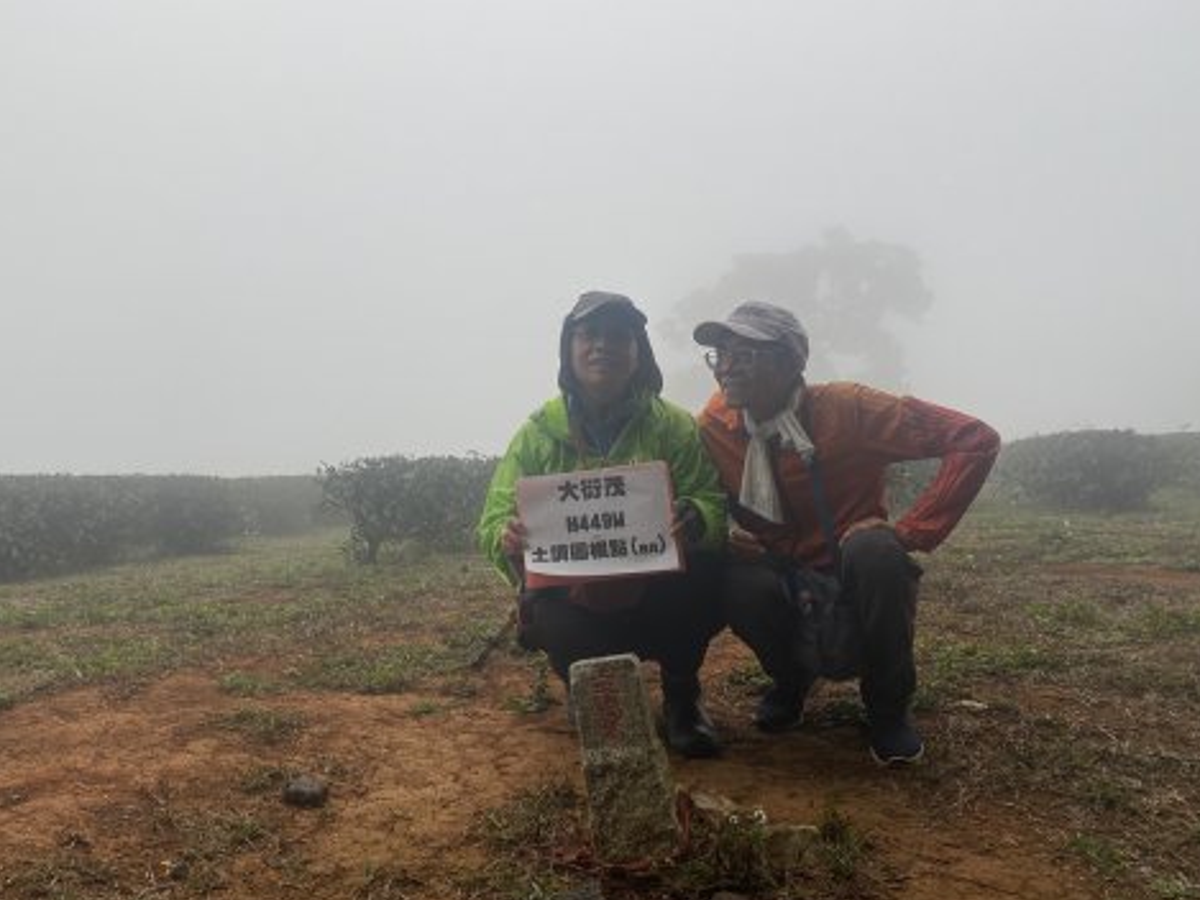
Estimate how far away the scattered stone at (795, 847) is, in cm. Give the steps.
Endpoints: (765, 839), (820, 839)
Real span ≈ 15.0 cm
Span in the image = 820 − 765 = 55 px
Focal length ≈ 960 px
Depth = focal length × real span / span in the image = 960 × 15.0 / 55 = 261.8 cm
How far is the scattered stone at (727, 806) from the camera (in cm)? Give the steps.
Endpoints: (689, 797), (766, 819)
Real span ≈ 23.9 cm
Span in the image = √((766 − 689)² + (819 − 797)²) = 80 px
Depth = focal length × real span / span in the image = 960 × 23.9 / 80 = 286.8 cm
